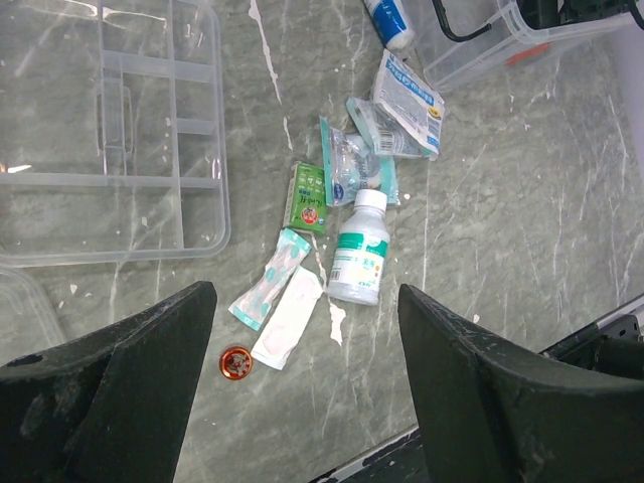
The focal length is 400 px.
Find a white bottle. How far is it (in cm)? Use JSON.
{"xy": [358, 251], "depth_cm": 33.3}
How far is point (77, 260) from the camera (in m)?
0.277
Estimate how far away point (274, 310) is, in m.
0.337
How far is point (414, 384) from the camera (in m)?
0.124
